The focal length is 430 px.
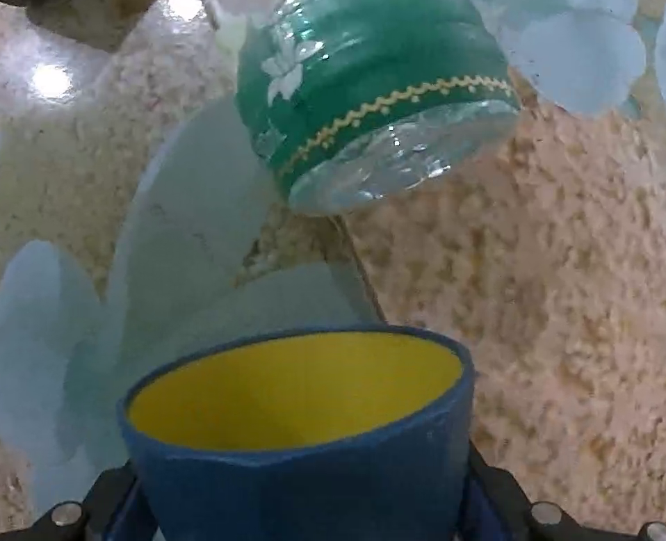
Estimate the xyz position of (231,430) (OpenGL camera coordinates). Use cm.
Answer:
(-2.7, -4.3, -10.7)

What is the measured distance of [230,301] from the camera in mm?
132

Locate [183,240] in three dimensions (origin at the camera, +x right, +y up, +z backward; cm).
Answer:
(-4.8, 1.0, -13.3)

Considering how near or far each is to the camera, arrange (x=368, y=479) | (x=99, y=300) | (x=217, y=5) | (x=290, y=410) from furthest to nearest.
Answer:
(x=99, y=300) → (x=290, y=410) → (x=217, y=5) → (x=368, y=479)

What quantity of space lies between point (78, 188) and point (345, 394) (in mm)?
119

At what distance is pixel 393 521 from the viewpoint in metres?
0.063

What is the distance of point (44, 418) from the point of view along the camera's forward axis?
13.4cm

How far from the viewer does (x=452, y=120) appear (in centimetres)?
7.6

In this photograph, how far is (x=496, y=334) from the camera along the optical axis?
5.01 inches

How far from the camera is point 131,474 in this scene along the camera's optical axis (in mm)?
83

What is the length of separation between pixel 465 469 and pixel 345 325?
5.7 cm

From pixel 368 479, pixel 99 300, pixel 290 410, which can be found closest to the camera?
pixel 368 479

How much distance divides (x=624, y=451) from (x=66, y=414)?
8.46 inches

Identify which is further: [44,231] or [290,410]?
[44,231]

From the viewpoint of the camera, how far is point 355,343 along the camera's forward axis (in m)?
0.116

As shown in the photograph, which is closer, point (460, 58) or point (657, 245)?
point (460, 58)

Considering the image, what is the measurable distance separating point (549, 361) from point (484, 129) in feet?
0.267

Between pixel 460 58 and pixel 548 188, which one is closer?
pixel 460 58

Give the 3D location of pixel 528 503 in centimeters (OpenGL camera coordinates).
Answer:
(4.3, -4.8, -7.5)

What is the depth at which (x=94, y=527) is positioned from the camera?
0.207ft

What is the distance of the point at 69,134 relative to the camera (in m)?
0.137

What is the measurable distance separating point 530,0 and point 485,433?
163 mm

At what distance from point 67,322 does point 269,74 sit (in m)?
0.118
